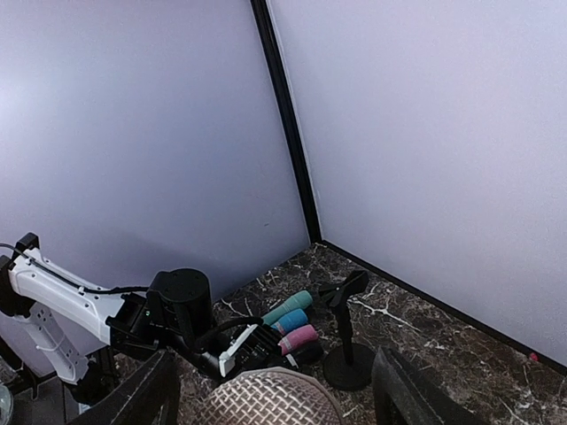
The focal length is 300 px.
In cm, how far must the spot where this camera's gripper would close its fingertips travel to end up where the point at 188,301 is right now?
22.7

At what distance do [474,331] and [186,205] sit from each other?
0.744m

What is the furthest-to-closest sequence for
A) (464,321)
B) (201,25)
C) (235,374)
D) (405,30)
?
(201,25)
(464,321)
(405,30)
(235,374)

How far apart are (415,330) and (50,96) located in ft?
3.091

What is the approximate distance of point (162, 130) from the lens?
26.62 inches

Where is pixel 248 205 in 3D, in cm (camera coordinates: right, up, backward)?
(-7.7, 2.0, -86.2)

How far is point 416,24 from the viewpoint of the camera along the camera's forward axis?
0.401 m

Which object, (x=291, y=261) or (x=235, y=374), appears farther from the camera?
(x=291, y=261)

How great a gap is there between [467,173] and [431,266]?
0.249 m

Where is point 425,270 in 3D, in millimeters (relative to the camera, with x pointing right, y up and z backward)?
(349, -133, -639)

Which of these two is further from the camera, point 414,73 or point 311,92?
point 311,92

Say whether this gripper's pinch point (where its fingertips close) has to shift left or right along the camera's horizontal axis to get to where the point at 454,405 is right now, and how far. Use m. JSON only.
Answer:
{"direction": "right", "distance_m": 0.043}

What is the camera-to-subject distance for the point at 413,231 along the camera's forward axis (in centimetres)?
63.0

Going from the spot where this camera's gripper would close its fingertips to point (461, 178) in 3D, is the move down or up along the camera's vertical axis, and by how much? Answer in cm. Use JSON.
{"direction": "up", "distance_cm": 11.4}

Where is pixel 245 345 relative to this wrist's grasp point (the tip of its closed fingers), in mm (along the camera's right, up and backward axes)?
(-27, -66, -159)

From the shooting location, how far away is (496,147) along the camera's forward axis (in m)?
0.386

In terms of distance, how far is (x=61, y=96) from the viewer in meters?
0.522

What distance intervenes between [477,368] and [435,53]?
1.869ft

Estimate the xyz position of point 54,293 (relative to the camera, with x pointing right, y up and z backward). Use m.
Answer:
(-0.295, -0.108, -0.322)

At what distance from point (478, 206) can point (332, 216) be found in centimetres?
47.5

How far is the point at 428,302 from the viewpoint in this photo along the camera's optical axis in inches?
24.40

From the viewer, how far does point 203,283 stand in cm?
32.5

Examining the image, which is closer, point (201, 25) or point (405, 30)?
point (405, 30)

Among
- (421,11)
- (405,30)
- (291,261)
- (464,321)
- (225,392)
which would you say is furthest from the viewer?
(291,261)

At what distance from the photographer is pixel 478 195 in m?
0.450

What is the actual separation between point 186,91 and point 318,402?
0.735 metres

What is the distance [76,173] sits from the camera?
0.591 m
